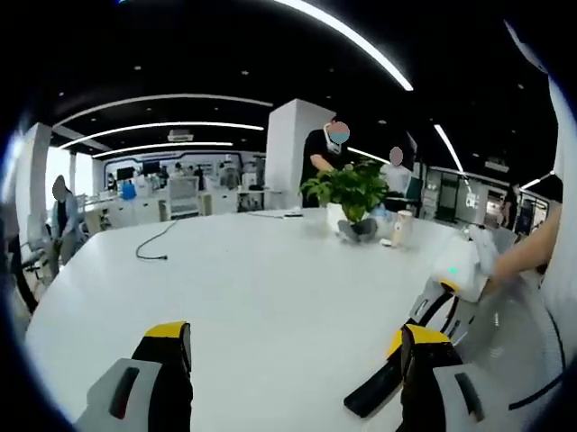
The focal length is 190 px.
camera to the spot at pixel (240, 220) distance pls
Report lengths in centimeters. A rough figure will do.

Around 97 centimeters.

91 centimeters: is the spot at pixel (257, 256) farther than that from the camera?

no

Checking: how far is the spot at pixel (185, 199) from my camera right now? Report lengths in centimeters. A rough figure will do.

Maybe 219 centimeters.

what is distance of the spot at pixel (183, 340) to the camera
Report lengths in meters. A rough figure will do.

Close to 0.07 meters.

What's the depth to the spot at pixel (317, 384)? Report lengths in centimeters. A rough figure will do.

I'd say 18 centimeters.

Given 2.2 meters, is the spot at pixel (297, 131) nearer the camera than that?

no

